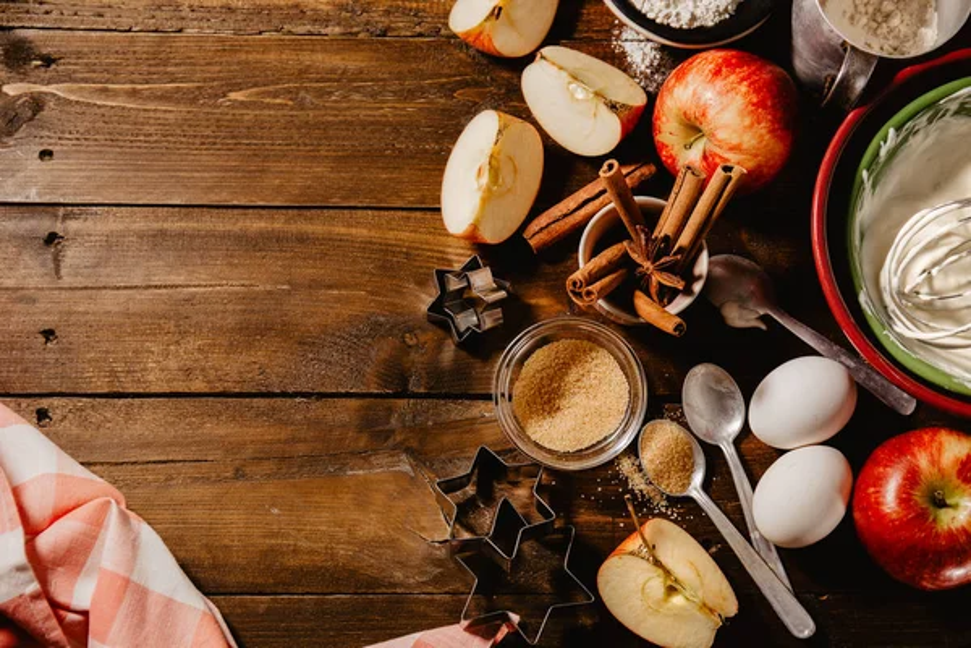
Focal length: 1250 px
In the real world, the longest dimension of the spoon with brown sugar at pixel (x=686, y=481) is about 14 centimetres.
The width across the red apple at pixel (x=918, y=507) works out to 8 centimetres.
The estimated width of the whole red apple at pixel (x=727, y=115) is 7 centimetres.
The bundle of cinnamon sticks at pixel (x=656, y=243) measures 6 centimetres across.
